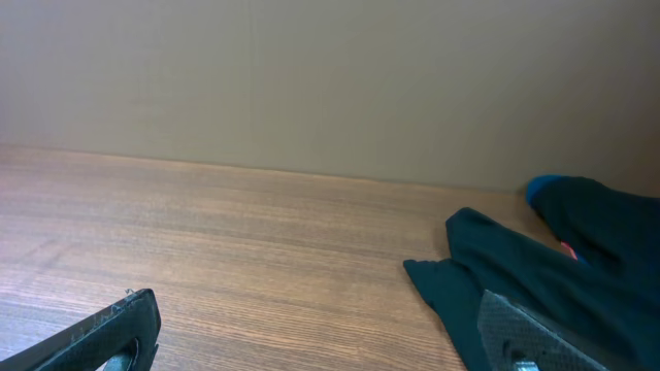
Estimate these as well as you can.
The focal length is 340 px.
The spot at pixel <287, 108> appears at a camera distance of 23.3 inches.
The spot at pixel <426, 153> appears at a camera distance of 23.3 inches.
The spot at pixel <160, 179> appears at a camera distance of 23.3 inches.
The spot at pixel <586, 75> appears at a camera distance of 19.8 inches.
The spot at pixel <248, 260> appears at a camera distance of 15.8 inches.
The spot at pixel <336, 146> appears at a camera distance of 24.0 inches.
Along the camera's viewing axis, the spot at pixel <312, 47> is 21.2 inches out.
